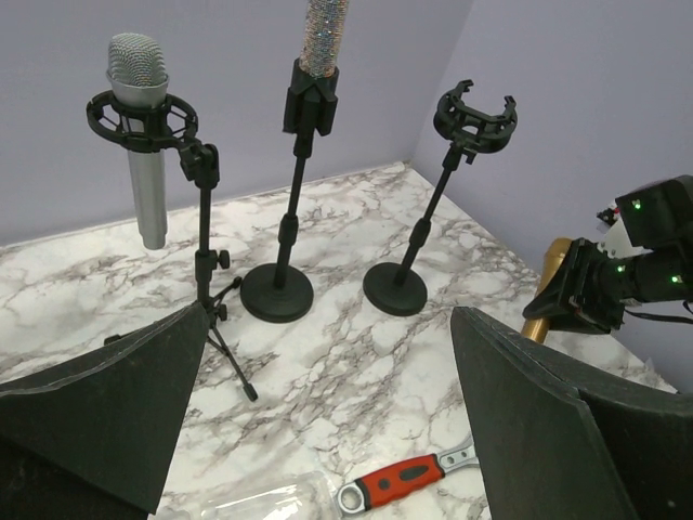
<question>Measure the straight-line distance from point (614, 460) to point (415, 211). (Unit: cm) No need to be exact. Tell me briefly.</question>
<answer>Between point (614, 460) and point (415, 211), the distance is 86 cm.</answer>
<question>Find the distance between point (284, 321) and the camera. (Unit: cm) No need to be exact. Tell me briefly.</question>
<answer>By my estimate, point (284, 321) is 61 cm from the camera.</answer>
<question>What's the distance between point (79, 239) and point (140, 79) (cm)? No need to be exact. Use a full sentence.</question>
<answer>In the real scene, point (79, 239) and point (140, 79) are separated by 37 cm, point to point.</answer>
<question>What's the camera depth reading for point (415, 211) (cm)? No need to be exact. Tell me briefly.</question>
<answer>Looking through the camera, point (415, 211) is about 90 cm away.</answer>
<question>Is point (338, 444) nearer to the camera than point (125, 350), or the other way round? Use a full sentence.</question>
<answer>In the comparison between point (125, 350) and point (338, 444), the closer to the camera is point (125, 350).</answer>
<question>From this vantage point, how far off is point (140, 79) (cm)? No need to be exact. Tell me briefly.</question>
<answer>The picture puts point (140, 79) at a depth of 36 cm.</answer>
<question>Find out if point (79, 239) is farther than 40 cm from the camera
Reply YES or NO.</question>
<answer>YES</answer>
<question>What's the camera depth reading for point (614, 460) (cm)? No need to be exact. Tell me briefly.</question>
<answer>Point (614, 460) lies at roughly 6 cm from the camera.</answer>
